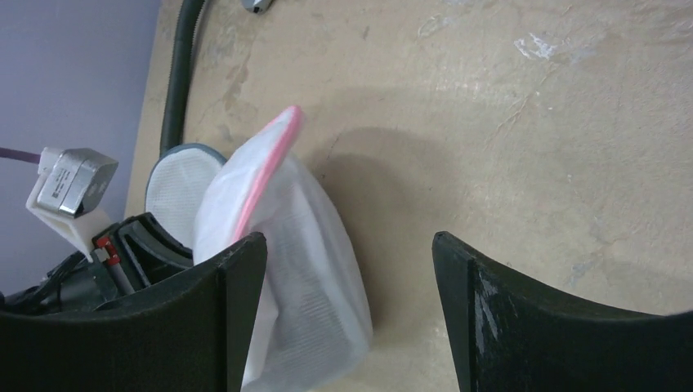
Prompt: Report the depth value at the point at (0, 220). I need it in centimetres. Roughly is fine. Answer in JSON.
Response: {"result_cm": 54}

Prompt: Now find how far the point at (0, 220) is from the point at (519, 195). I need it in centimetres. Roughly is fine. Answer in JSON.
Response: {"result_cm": 72}

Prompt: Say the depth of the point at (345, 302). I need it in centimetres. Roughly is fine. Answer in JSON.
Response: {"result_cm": 22}

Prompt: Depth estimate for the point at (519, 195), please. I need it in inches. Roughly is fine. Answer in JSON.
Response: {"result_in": 8}

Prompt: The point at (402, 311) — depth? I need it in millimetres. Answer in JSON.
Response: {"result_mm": 257}

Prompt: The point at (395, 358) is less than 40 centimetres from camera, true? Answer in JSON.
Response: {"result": true}

